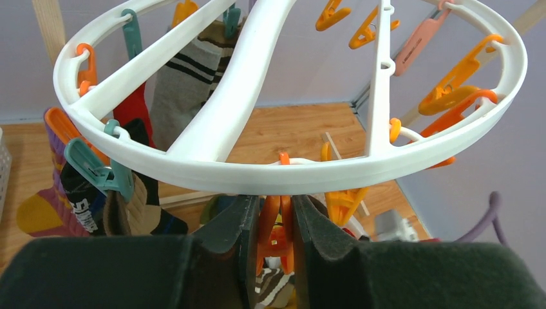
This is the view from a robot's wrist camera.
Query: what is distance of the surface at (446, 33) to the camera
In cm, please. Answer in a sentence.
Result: The range from the camera to the surface at (446, 33) is 75.8 centimeters.
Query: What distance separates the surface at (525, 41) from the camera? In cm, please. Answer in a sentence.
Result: The surface at (525, 41) sits 61.8 centimeters from the camera.
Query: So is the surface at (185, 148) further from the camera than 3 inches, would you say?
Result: yep
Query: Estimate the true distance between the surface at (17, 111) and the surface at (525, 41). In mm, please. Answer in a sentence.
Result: The 3D distance between the surface at (17, 111) and the surface at (525, 41) comes to 1080 millimeters.
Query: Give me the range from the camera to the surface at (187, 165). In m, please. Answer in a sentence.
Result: The distance between the lens and the surface at (187, 165) is 0.112 meters.
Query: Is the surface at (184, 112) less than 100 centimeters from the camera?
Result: yep
